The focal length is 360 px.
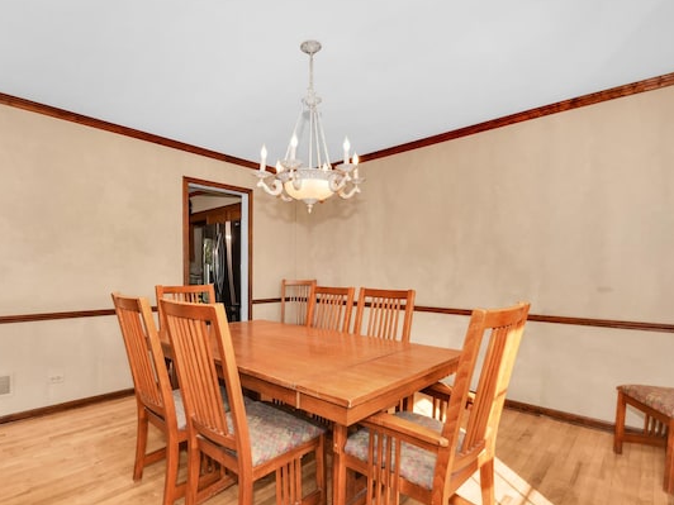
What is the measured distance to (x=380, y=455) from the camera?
4.54 feet

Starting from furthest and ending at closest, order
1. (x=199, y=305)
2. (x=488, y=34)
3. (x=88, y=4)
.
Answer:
(x=488, y=34) → (x=88, y=4) → (x=199, y=305)

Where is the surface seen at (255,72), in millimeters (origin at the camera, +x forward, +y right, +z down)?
(2398, -551, -1202)

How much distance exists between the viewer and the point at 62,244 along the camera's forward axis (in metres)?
2.89

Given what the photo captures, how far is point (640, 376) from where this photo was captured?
8.72 feet

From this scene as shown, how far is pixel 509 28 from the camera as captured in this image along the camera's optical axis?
2047mm

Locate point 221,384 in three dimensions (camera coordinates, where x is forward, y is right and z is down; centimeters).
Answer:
(230, -75, 85)

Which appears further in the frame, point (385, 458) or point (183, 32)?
point (183, 32)

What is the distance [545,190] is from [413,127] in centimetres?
125

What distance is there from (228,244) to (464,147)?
3.01m

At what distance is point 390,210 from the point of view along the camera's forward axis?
159 inches

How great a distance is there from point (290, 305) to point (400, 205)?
191 centimetres

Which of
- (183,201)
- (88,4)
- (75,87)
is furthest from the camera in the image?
(183,201)

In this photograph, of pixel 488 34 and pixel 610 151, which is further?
pixel 610 151

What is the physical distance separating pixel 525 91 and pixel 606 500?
2.60 m

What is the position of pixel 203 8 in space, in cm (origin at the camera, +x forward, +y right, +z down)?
(179, -68, -123)

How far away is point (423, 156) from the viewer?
12.4 ft

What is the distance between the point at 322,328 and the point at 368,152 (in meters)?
2.24

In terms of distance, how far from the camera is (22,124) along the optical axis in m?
2.69

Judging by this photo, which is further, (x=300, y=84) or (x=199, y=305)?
(x=300, y=84)

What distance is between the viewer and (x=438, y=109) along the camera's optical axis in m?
3.07

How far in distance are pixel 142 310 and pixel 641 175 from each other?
3.30 metres

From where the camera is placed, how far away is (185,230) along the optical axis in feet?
12.2
